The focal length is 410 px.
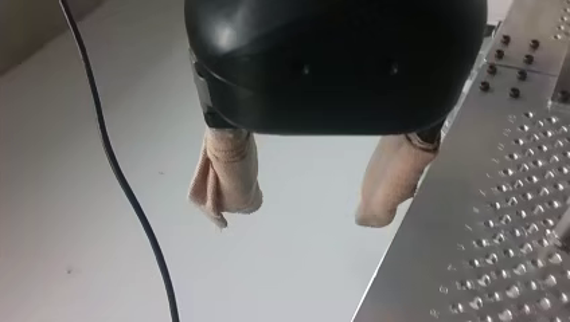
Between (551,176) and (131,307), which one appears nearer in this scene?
(551,176)

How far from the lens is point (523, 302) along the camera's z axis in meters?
0.292

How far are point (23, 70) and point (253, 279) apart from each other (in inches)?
64.78

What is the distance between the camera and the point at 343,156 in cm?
129.2

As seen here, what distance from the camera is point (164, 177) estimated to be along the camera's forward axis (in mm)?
1356

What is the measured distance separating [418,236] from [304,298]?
2.411 ft

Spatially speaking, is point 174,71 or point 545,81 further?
point 174,71

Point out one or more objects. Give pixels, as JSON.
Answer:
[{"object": "black wire", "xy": [114, 167]}]

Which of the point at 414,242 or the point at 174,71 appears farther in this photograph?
the point at 174,71

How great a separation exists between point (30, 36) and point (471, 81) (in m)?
2.266

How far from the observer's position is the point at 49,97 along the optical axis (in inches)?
69.18

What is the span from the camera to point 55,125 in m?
1.619

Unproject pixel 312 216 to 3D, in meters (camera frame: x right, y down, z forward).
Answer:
(0.066, 0.124, 1.169)

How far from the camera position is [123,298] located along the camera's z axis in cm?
109.6

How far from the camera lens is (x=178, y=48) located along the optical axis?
6.042 feet

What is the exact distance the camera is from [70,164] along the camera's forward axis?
4.802 ft

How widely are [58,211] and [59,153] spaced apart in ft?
0.929

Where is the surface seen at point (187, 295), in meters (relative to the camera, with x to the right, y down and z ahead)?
(-0.268, 0.321, 1.072)
